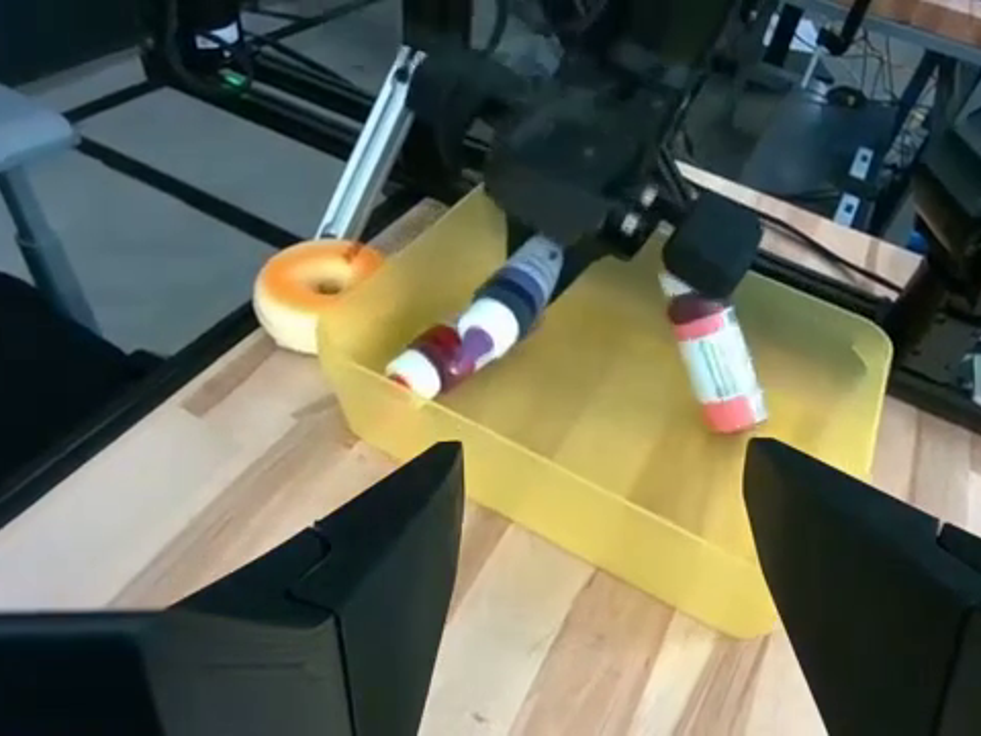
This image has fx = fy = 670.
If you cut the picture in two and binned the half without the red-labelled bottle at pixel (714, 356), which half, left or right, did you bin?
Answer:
left
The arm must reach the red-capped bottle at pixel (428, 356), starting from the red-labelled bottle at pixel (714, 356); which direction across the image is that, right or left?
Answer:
left
